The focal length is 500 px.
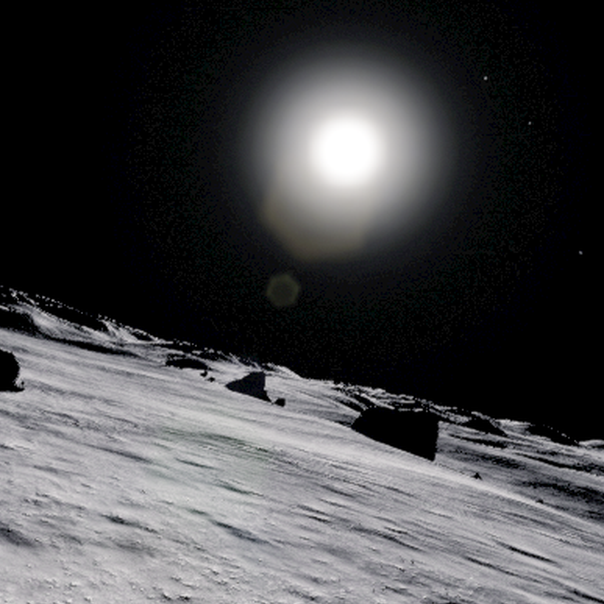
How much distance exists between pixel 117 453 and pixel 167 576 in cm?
798

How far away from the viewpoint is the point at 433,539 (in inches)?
489

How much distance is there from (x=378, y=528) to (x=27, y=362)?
48.5 meters

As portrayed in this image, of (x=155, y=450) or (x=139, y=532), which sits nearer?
(x=139, y=532)

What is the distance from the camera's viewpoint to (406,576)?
8.87 m

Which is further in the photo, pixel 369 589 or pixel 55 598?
pixel 369 589

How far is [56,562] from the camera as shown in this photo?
5.75 m

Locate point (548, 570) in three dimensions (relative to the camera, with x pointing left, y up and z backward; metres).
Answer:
(-6.18, -6.87, -12.70)

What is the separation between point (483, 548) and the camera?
13.0m

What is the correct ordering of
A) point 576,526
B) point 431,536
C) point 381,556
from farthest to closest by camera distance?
point 576,526 → point 431,536 → point 381,556

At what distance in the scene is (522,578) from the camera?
438 inches

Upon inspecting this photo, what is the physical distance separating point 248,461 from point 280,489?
4331mm

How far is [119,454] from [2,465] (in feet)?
13.6

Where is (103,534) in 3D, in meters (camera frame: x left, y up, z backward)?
(2.96, -3.51, -7.05)

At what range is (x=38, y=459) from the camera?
10501 mm

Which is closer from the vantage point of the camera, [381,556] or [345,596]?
[345,596]

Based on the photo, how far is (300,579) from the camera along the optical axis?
7374 mm

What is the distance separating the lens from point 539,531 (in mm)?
19197

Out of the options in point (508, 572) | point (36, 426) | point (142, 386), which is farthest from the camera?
point (142, 386)

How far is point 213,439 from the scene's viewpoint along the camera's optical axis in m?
22.2

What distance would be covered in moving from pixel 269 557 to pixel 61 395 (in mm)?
24777

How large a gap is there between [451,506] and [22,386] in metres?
20.8

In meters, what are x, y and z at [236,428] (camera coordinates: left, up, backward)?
(4.30, -8.40, -31.61)
